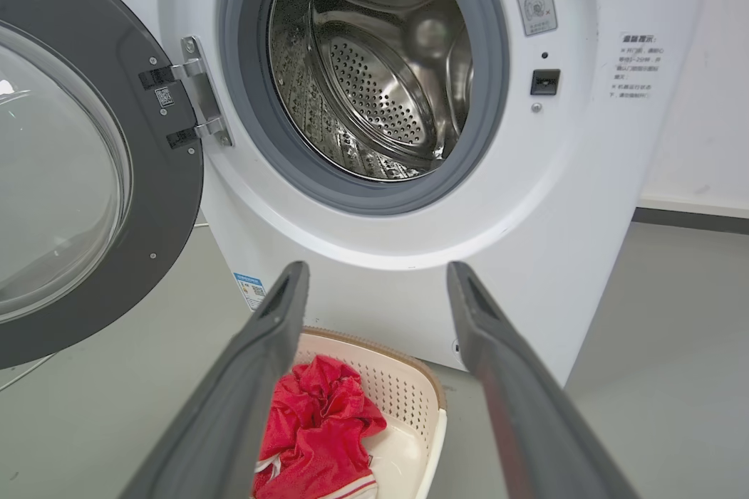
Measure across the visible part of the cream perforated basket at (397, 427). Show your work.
Real size ≈ 23.0 cm
Edges: (346, 335), (429, 486)
Size in pixels = √((429 − 346)² + (486 − 335)²) = 172 px
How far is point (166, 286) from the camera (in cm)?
94.3
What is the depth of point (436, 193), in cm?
42.3
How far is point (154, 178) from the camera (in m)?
0.439
